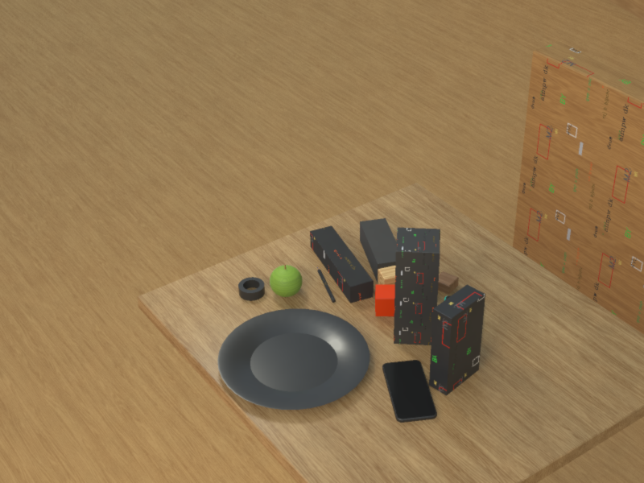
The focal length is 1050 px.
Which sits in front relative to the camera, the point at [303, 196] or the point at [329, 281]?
point at [329, 281]
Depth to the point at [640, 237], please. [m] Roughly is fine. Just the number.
2.9
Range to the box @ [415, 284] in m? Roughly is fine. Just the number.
1.8
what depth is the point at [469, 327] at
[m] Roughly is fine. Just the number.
1.7
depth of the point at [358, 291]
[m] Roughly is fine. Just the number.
2.0
